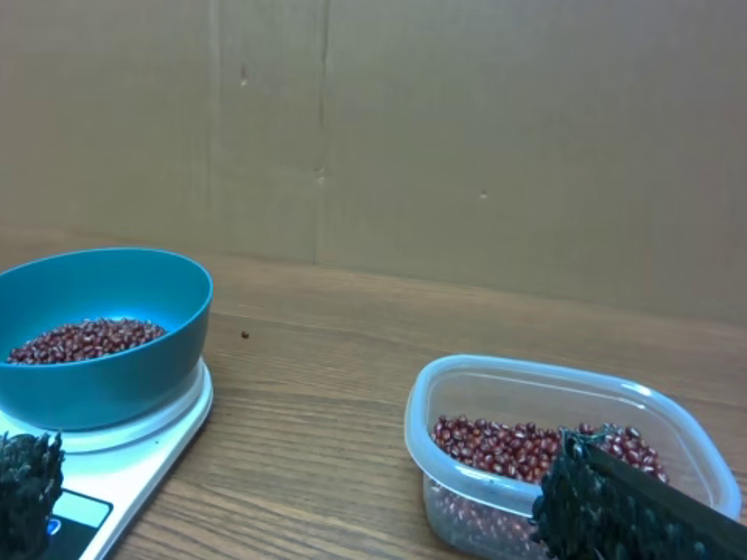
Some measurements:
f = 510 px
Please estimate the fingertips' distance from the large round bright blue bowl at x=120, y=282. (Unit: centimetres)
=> 35.5 cm.
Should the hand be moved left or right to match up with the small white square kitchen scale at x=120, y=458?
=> The answer is left.
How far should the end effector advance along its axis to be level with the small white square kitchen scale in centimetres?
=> The small white square kitchen scale is 16.4 cm ahead.
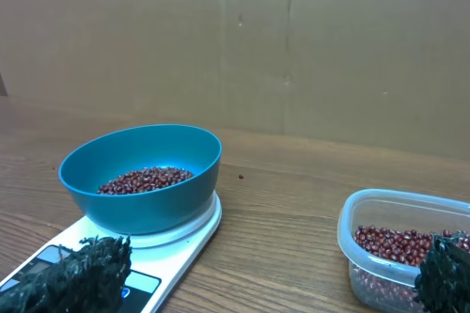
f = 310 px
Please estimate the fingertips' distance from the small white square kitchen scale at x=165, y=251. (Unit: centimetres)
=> 25.7 cm.
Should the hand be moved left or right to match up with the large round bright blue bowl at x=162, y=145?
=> The answer is left.
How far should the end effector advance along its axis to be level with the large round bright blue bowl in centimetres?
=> The large round bright blue bowl is 30.1 cm ahead.
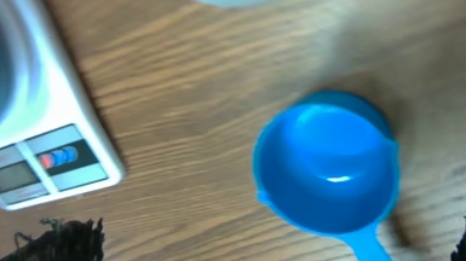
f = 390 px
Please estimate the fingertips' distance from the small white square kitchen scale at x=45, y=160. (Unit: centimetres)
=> 31.4 cm.
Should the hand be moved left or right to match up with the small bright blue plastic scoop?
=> The answer is right.
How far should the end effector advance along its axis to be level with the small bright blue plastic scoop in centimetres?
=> The small bright blue plastic scoop is 16.5 cm ahead.
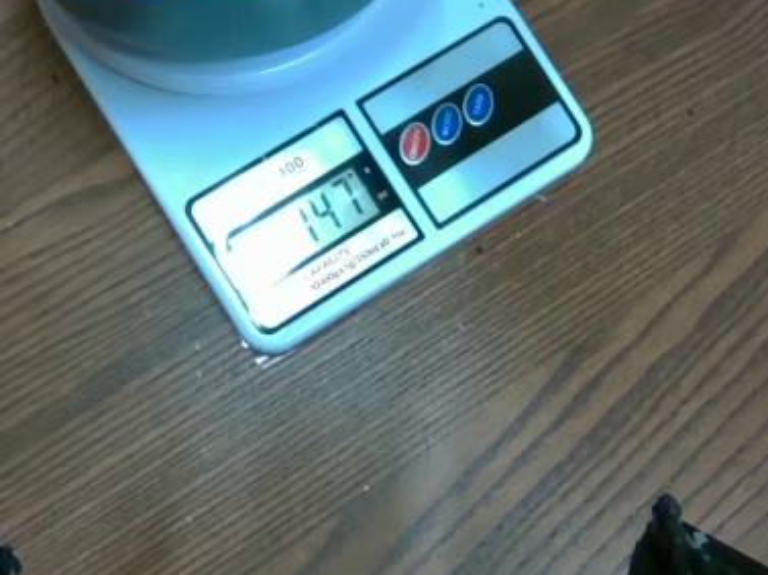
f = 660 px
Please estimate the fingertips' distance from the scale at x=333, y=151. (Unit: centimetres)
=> 17.0 cm.
